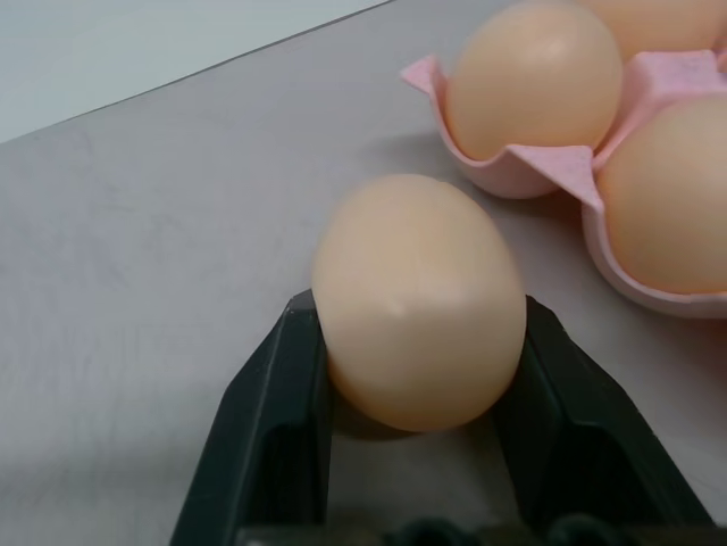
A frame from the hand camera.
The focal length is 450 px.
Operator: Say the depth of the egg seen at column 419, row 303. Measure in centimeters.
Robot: 6.5 cm from the camera.
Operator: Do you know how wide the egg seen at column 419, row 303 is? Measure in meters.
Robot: That'd be about 0.035 m.
